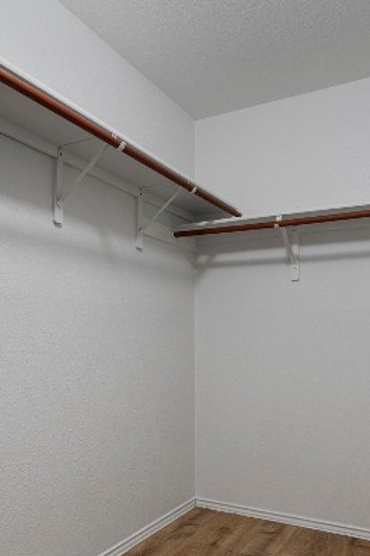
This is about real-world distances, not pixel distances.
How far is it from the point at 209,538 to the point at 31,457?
1188mm

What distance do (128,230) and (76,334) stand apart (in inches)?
26.3

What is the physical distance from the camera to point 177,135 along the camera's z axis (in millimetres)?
3028

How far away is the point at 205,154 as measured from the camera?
126 inches

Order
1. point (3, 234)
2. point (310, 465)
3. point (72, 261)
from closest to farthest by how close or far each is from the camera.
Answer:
point (3, 234) < point (72, 261) < point (310, 465)

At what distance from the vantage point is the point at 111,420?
2.28 metres

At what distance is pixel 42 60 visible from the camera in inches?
79.9

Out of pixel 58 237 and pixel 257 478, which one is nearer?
pixel 58 237

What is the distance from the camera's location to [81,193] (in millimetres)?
2236

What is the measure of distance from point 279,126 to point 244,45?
63cm

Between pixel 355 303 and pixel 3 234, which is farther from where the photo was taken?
pixel 355 303

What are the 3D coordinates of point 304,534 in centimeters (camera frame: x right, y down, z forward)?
(65, 140, 255)

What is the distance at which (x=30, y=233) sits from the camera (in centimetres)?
194

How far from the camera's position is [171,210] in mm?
2920

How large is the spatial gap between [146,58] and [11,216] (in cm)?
119

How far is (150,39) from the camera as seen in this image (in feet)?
7.92

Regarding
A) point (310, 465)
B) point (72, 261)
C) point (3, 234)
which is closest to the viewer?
point (3, 234)

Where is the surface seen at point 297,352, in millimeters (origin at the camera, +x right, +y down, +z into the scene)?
(643, 437, 2807)

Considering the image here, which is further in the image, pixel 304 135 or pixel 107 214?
pixel 304 135

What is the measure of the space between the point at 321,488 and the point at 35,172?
219 centimetres

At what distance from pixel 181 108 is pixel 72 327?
1.64m

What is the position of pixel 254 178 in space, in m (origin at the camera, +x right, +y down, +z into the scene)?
(0.41, -0.58, 3.04)

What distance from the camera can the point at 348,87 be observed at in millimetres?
2837
